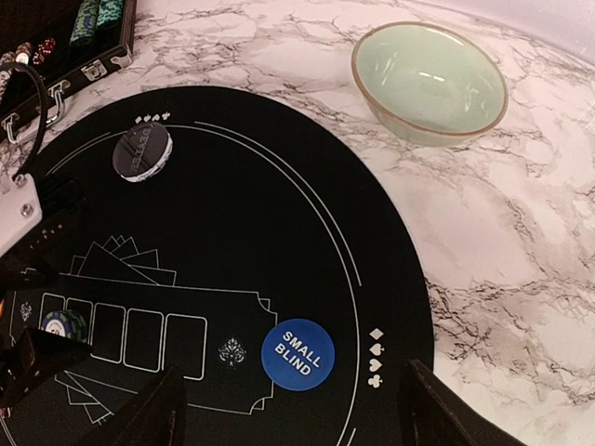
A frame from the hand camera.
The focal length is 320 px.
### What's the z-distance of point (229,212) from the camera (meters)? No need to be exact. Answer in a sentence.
Point (229,212) lies at roughly 0.24 m from the camera.

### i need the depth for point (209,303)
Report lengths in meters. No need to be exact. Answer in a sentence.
Along the camera's viewing axis, point (209,303) is 0.22 m out.

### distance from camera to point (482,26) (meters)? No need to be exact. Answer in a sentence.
The depth of point (482,26) is 0.30 m.

